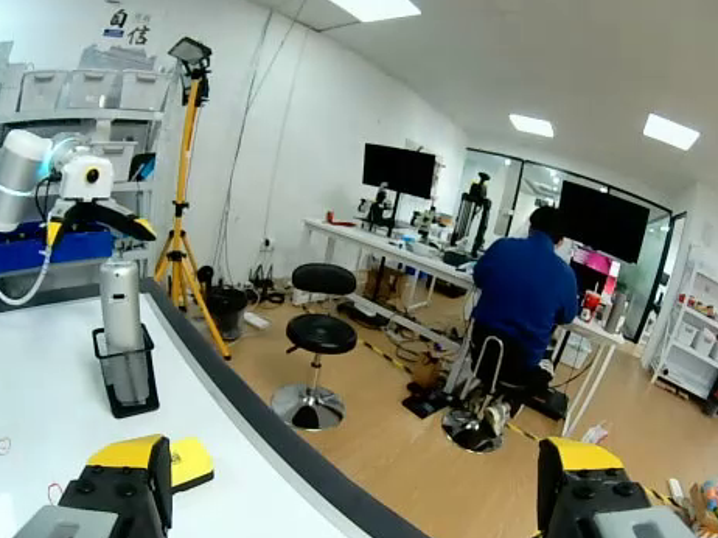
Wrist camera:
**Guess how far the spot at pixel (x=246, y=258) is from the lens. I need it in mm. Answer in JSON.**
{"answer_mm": 2946}

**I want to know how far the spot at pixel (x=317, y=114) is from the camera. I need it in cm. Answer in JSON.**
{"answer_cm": 303.3}

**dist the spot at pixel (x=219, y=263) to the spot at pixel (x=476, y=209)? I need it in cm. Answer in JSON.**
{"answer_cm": 314.8}

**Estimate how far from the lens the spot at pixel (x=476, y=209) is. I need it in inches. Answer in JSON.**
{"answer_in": 159.8}

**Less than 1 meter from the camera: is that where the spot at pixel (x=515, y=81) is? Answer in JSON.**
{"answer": false}

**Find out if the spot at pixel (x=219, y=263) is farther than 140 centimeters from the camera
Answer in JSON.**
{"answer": true}

